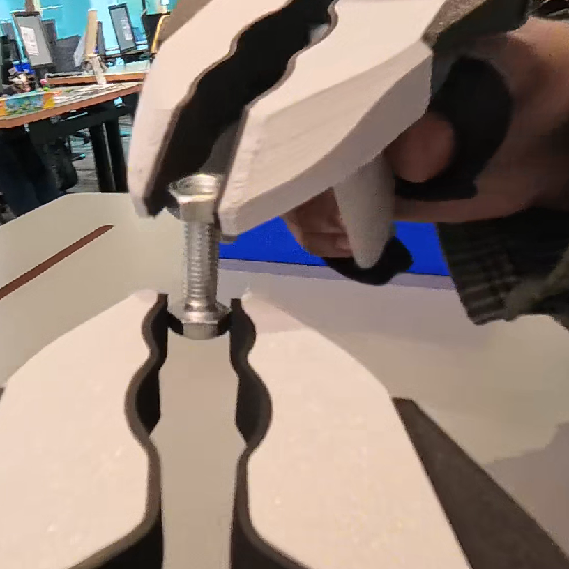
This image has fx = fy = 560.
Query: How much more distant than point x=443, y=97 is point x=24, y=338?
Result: 296 mm
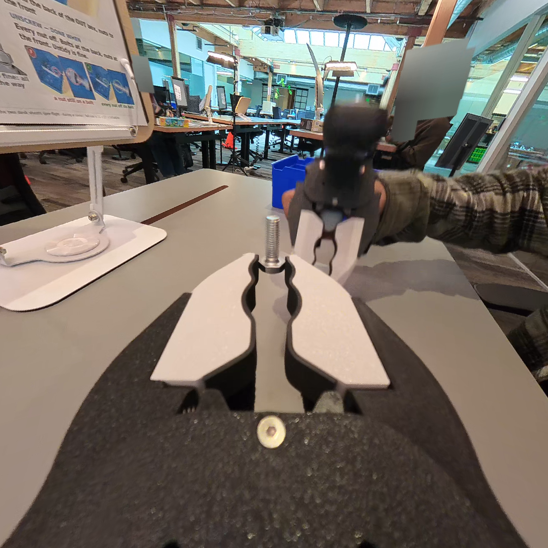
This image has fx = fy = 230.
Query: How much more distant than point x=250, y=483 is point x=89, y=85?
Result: 233 mm
